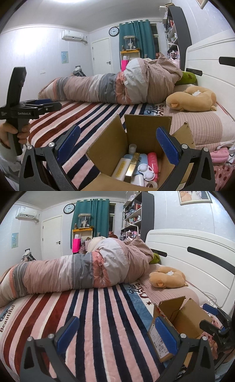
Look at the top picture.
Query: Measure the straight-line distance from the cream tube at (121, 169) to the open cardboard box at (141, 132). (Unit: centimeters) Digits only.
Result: 12.3
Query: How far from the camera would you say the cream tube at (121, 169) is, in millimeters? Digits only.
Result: 198
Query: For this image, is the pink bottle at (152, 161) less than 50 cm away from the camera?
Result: Yes.
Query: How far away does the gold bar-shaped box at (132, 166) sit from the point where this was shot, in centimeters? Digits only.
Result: 20.1
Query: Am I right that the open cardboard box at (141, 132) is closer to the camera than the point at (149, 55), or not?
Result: Yes.
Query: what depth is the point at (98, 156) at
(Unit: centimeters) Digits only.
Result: 15.6
